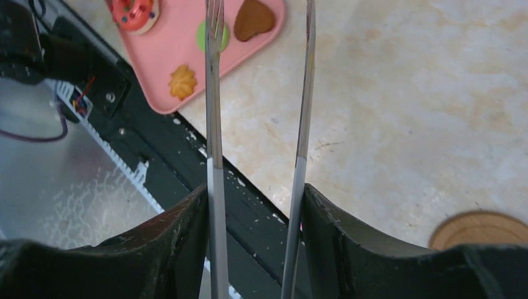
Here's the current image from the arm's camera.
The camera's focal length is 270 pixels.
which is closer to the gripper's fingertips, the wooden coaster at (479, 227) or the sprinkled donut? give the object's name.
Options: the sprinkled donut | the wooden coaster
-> the wooden coaster
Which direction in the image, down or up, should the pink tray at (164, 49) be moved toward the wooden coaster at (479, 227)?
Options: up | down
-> down
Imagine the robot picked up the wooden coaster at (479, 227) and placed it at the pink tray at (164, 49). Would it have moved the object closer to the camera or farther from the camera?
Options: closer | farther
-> farther
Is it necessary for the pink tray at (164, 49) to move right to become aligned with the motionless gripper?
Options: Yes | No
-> Yes
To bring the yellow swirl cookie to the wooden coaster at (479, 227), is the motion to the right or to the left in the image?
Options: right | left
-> right
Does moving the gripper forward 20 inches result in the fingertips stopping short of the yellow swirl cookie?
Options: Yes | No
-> No
